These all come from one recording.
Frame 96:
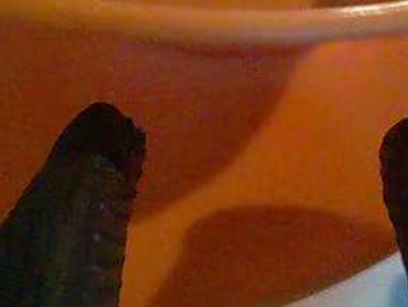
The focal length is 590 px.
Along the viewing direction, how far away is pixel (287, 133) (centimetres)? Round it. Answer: 14 cm
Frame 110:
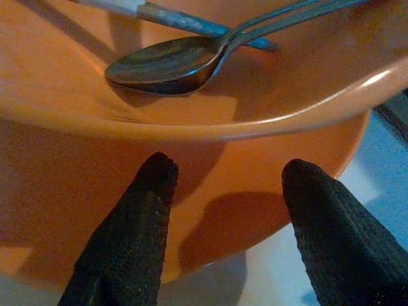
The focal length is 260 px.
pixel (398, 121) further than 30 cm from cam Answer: no
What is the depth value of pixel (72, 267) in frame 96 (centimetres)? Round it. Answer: 7 cm
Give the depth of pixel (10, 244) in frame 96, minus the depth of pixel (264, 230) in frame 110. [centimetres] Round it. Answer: -3 cm
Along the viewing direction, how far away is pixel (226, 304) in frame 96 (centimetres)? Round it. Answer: 11 cm
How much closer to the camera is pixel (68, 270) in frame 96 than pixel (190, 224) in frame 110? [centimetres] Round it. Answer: 4 cm
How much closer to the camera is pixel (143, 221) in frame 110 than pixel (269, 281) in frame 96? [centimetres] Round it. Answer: 4 cm
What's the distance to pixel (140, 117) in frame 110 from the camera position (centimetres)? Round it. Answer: 12 cm
